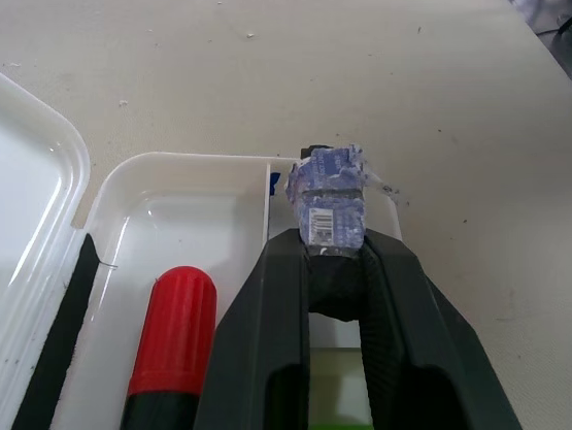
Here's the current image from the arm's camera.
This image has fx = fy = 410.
how much behind the spot at pixel (363,329) is the spot at pixel (409,73) 4.6 in
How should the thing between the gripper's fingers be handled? Gently, since its wrapping looks crinkled and torn.
What's the camera depth reading for the red marker near (173,344)? 3.6 in
Give me the range from the camera to the small bluish packet near (328,189). 3.8 in
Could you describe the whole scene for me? A black gripper holds a small, crumpled bluish-purple wrapped item above a white plastic container with a divider. A rounded red and black object that looks like a marker lies in one section, and part of another white piece shows at the left. Everything sits on a pale surface dotted with small specks and crumbs.
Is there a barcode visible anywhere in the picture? Yes, on the small packet.
